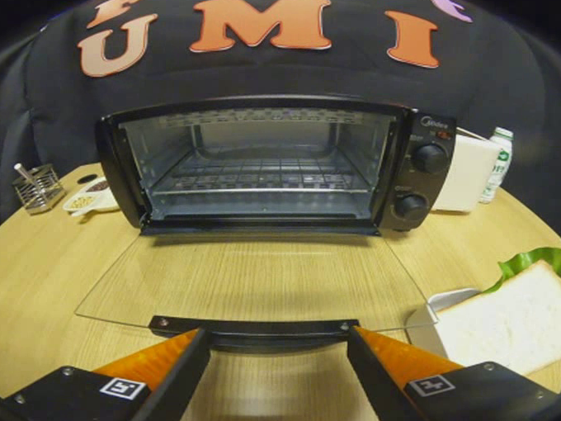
I'm trying to tell which is farther from the camera, the spot at (x=277, y=77) or the spot at (x=280, y=232). the spot at (x=277, y=77)
Give the depth of the spot at (x=118, y=70) relative to the camera. Say it as you would aloud. sixty centimetres
How much is the distance from the spot at (x=118, y=70) to the spot at (x=383, y=235)? Say it as you would aloud. eighty-seven centimetres
Which is further off, the spot at (x=96, y=206) or the spot at (x=182, y=229)? the spot at (x=96, y=206)
